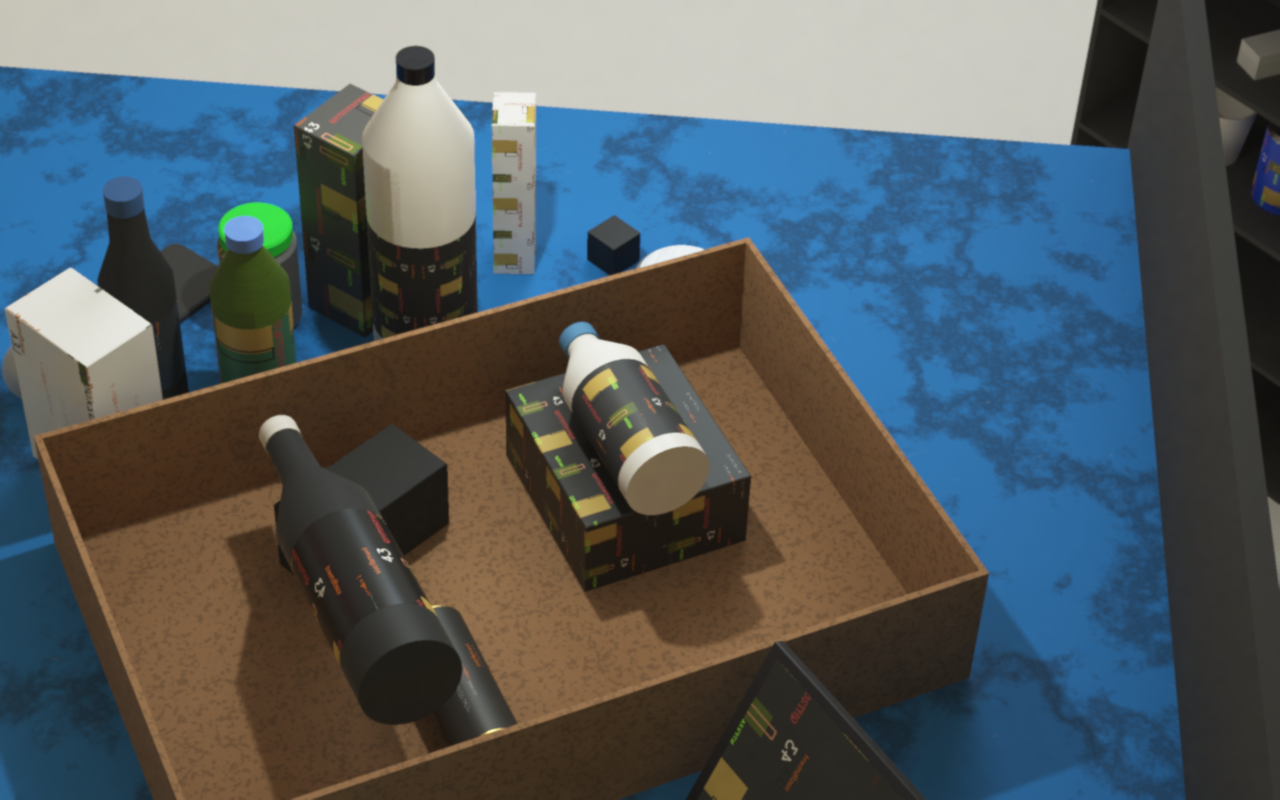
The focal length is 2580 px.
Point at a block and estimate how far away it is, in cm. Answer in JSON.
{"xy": [613, 246], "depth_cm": 225.2}
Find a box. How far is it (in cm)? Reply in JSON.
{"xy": [597, 501], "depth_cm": 197.4}
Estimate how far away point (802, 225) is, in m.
2.330
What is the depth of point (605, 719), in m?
1.799
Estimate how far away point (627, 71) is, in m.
3.854
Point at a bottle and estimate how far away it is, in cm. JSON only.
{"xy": [631, 423], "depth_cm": 194.0}
